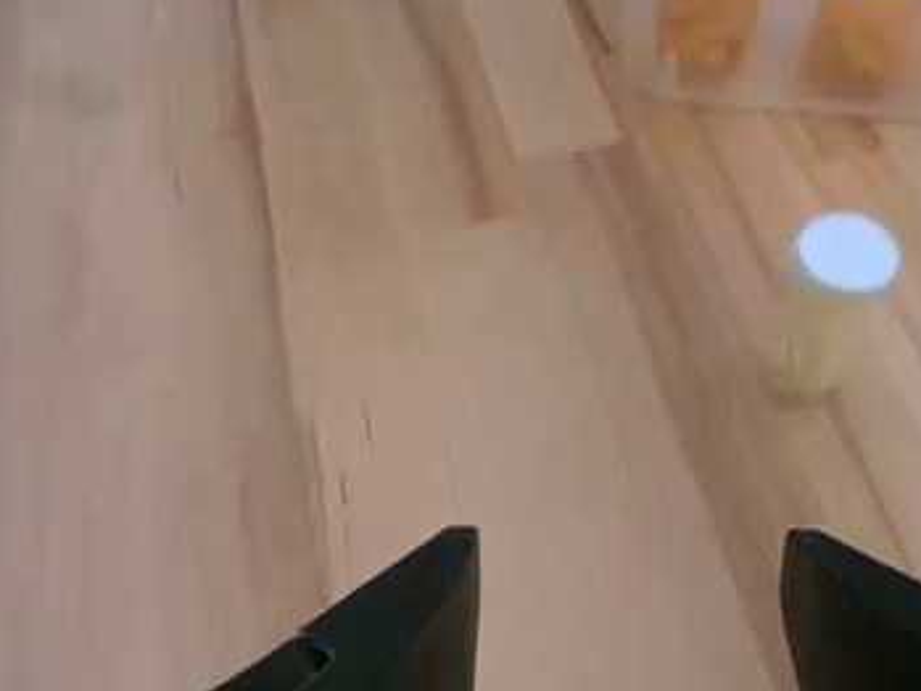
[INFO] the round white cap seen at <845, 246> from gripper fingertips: 146 mm
